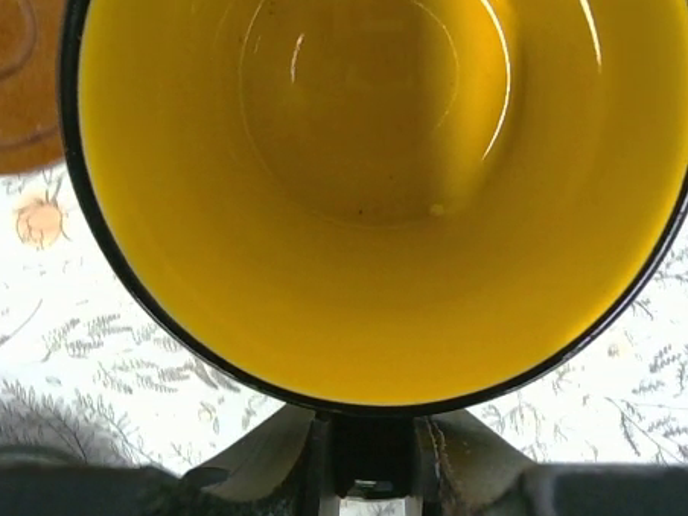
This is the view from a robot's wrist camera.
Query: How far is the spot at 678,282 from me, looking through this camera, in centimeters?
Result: 26.8 centimeters.
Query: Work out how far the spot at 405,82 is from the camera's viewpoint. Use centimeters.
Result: 13.7 centimeters.
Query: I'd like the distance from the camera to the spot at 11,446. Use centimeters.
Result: 25.3 centimeters.
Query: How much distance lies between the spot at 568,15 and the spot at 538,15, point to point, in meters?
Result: 0.011 meters.
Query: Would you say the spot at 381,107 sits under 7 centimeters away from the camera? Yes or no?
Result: No.
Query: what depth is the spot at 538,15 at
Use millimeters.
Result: 112 millimeters.
